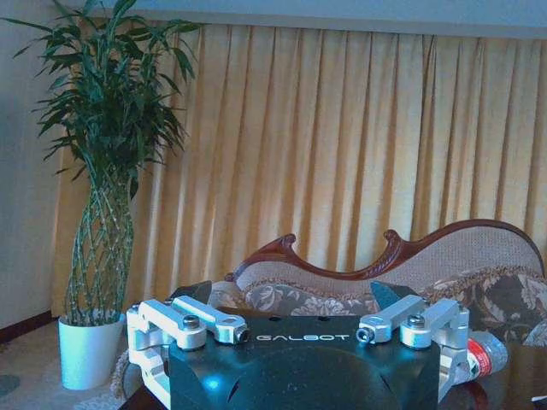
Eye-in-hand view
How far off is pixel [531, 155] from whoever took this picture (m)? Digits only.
2.312
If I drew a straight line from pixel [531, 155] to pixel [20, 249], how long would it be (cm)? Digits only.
355.8
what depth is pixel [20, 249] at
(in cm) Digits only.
226.3
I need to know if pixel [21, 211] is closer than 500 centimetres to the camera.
yes
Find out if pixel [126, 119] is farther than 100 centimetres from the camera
yes
